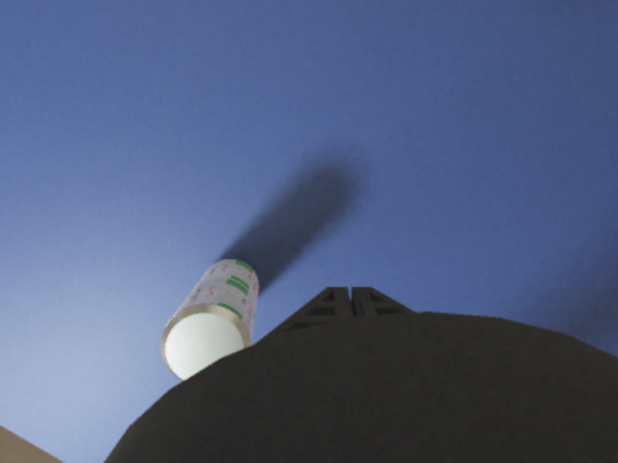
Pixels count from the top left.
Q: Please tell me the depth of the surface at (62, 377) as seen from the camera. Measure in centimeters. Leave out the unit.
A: 34.5
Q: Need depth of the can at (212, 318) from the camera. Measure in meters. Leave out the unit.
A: 0.214
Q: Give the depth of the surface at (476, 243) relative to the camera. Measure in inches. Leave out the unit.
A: 14.4
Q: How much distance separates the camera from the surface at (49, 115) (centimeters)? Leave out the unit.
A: 31.2
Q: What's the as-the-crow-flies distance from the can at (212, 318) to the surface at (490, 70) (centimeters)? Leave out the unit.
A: 33.4
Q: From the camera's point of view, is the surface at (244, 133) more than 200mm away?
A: yes
